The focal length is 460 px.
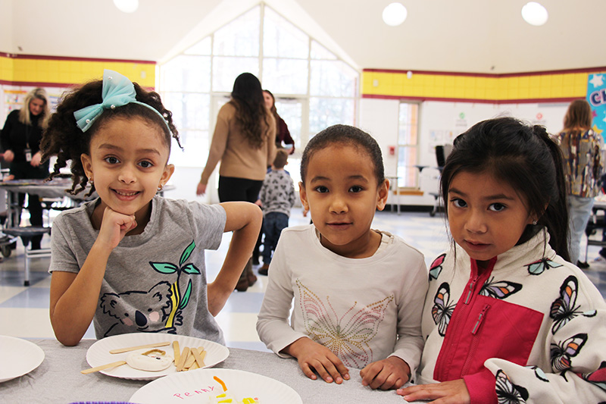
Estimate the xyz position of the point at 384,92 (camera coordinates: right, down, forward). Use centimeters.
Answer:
(160, -216, 913)

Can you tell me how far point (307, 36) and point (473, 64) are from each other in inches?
130

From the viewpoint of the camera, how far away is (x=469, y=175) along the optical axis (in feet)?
2.95

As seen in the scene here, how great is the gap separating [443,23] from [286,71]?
10.2 ft

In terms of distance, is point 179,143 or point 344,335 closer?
point 344,335

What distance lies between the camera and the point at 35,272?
382 centimetres

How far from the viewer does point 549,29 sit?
7.88 metres

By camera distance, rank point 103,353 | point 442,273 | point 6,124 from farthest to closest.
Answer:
point 6,124 → point 442,273 → point 103,353

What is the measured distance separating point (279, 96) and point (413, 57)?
2.70 metres

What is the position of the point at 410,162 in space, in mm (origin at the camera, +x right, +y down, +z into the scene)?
(2179, -801, 9445)

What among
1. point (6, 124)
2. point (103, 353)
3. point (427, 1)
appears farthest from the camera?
point (427, 1)

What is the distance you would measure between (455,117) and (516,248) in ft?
29.2

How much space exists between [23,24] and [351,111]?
6.16 meters

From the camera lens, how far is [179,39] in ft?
27.6

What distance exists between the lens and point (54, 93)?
859 centimetres

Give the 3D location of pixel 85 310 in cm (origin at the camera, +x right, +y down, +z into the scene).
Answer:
(-45, 22, 95)

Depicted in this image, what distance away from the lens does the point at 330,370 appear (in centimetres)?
81

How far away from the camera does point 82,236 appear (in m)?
1.09

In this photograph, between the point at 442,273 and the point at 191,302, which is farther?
the point at 191,302

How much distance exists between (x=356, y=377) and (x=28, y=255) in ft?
11.0

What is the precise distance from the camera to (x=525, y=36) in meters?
8.20

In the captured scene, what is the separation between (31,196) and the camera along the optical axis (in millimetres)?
4113

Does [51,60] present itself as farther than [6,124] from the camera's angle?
Yes
